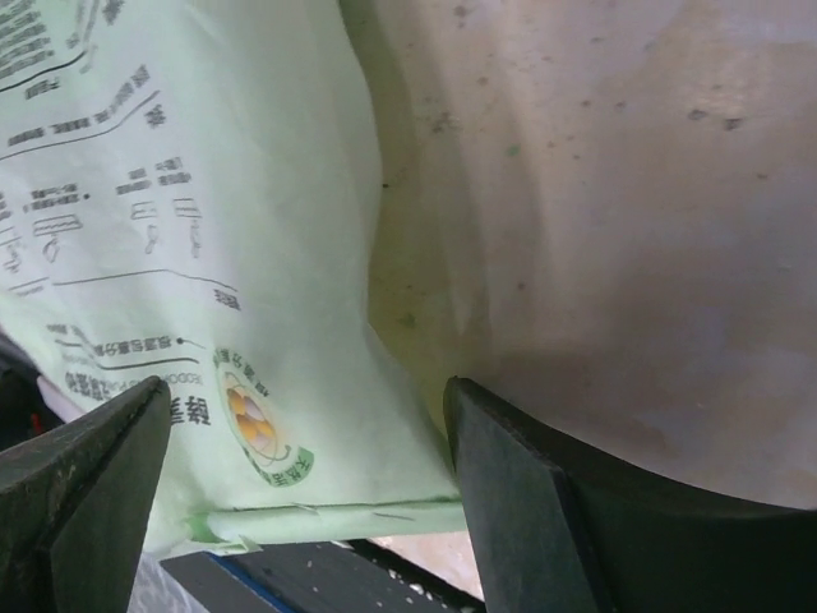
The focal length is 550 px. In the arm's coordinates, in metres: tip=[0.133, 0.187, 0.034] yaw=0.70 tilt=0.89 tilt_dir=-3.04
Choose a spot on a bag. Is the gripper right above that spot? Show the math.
Bag: pixel (148, 130)
Spot straight below the gripper: (312, 386)
Offset right in the image: about -0.056 m
Offset up in the image: about 0.063 m
Image right, in the arm's axes = (cos(yaw), sin(yaw)) = (cos(0.70), sin(0.70)) = (0.765, 0.644)
Image up, in the arm's axes = (-sin(yaw), cos(yaw)) = (-0.644, 0.765)
Move = offset right * image right + offset up * image up = -0.056 * (0.765, 0.644) + 0.063 * (-0.644, 0.765) = (-0.083, 0.012) m
Target = tip + move = (0.133, 0.187) + (-0.083, 0.012) = (0.050, 0.199) m
Length of the move = sqrt((-0.083)^2 + 0.012^2) = 0.084 m
Lined up (within 0.02 m)? 0.084 >= 0.02, so no
